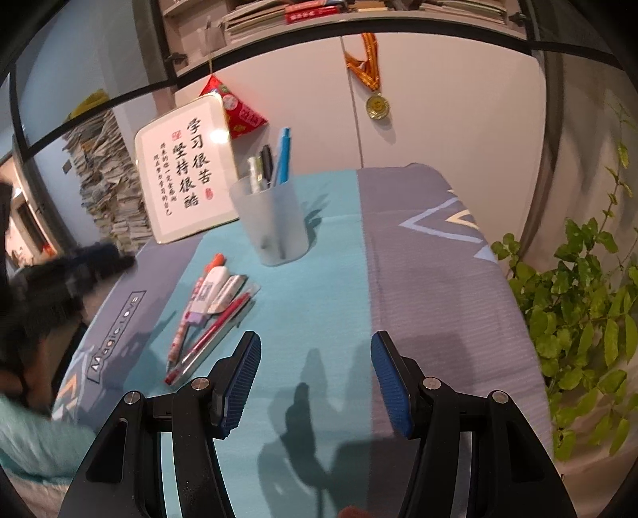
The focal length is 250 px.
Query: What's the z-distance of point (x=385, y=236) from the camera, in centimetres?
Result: Roughly 29 centimetres.
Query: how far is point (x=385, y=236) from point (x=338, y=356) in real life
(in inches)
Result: Roughly 6 inches.
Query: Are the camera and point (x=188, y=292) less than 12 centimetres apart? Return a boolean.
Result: False
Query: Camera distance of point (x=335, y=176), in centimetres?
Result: Roughly 45 centimetres.
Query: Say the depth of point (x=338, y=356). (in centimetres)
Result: Roughly 19 centimetres.
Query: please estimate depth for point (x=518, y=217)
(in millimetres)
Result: Roughly 564 millimetres.
